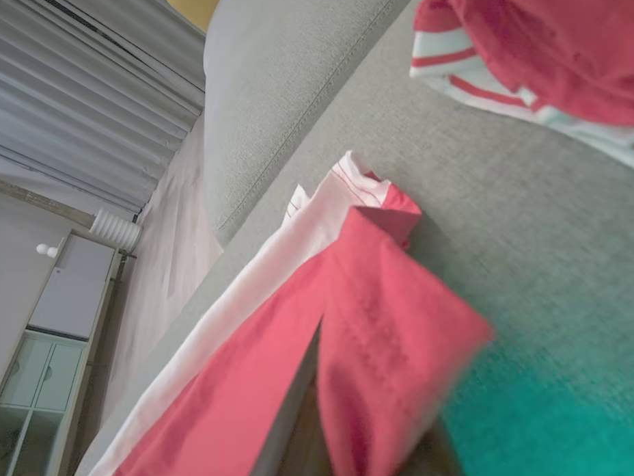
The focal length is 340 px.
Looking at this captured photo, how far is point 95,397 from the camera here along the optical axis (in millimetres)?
2139

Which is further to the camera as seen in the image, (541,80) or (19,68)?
(19,68)

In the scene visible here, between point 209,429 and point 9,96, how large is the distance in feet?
13.025

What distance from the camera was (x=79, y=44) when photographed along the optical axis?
115.19 inches

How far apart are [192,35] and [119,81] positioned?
2.424 ft

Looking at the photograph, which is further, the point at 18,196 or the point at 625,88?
the point at 18,196

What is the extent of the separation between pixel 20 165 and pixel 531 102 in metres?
4.225

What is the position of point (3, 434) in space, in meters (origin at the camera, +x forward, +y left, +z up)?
(1.650, 1.522, -0.949)

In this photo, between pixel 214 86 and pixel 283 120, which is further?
pixel 214 86

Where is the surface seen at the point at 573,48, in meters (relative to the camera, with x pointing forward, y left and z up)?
(0.077, -0.062, 0.046)

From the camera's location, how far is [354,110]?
0.751 feet

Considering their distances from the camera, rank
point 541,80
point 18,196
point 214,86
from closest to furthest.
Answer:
point 541,80 → point 214,86 → point 18,196

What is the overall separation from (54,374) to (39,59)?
2.511 m

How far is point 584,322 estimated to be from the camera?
3.02 inches

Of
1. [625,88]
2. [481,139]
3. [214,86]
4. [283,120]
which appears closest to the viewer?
[625,88]

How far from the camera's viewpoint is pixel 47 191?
3170 millimetres

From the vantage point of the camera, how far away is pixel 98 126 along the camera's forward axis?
3281mm

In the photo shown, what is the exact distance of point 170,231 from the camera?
2.333 meters

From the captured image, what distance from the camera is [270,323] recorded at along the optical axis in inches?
5.64

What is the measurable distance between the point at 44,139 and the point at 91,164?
38.6 centimetres

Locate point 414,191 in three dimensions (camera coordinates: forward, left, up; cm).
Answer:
(14.3, -4.2, 2.0)

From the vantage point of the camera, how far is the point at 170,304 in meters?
1.701

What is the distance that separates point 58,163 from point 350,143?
4.013 metres
